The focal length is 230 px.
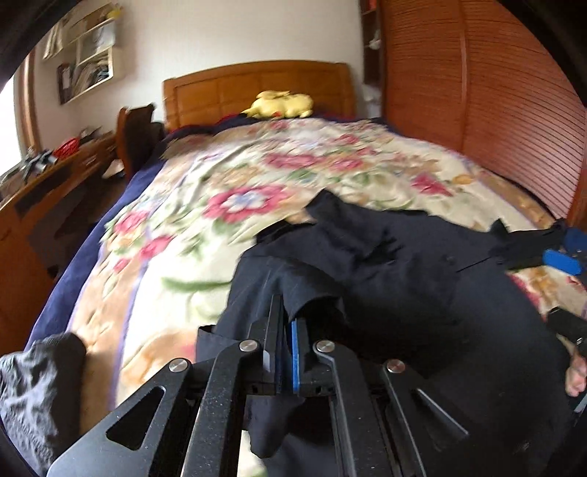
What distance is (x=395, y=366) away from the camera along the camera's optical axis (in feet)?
0.212

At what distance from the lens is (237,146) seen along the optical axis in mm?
945

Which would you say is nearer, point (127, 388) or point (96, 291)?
point (127, 388)

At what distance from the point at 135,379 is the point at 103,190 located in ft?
3.994

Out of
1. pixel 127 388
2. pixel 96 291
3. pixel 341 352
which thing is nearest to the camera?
pixel 341 352

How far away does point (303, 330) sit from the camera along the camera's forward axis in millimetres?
92

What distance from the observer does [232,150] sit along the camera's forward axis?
90.5 centimetres

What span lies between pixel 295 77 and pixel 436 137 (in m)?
1.036

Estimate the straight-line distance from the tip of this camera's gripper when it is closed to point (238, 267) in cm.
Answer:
18.8

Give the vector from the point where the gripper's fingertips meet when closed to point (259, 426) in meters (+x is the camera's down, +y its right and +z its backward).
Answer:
(0.127, -0.025, -0.024)

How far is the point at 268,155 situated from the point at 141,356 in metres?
0.771

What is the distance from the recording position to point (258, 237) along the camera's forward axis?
35.1 centimetres

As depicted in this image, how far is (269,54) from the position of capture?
120.4 centimetres

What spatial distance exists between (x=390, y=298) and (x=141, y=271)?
40.0 centimetres

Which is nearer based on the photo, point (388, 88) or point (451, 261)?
point (451, 261)

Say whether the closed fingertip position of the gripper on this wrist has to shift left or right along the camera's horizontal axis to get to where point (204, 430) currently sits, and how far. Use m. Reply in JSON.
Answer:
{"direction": "left", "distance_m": 0.021}

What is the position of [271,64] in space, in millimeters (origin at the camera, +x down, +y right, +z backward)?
(-1284, -114, -1212)

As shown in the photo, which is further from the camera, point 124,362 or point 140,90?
point 140,90

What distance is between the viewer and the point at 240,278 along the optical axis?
0.925 feet

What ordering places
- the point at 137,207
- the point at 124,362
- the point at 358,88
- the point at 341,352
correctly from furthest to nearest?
the point at 358,88, the point at 137,207, the point at 124,362, the point at 341,352

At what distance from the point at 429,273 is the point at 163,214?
22.56 inches

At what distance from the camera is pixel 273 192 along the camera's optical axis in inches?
21.38

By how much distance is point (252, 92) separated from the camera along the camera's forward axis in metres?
1.288

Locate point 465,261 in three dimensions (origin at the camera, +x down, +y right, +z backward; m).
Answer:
(0.025, 0.296, -0.292)

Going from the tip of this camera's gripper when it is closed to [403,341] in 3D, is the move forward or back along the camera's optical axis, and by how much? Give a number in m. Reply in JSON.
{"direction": "forward", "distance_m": 0.085}

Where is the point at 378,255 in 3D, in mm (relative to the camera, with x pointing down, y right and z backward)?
(14, 140, -331)

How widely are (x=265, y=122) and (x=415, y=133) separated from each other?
0.908 m
